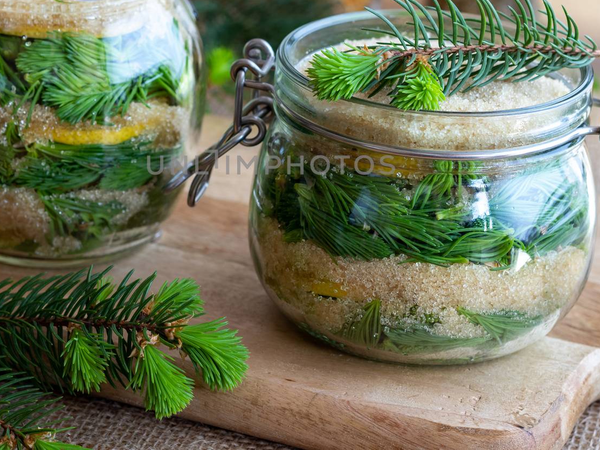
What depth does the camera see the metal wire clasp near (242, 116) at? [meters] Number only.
0.468
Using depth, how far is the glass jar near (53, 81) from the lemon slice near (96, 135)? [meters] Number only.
0.024
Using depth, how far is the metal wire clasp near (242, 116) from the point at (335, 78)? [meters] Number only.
0.070
